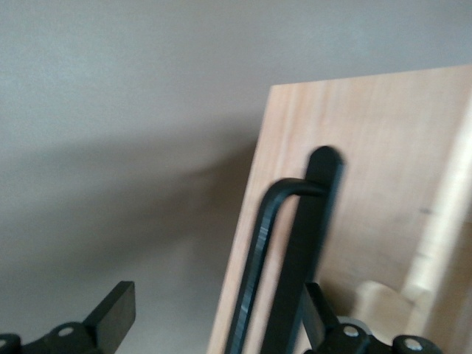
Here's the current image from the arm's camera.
Q1. How far to the side of the end effector does the handle located at (286,266) lie?
A1. 4 centimetres to the right

Q2. Report the depth value at the handle located at (286,266).
A2. approx. 18 centimetres

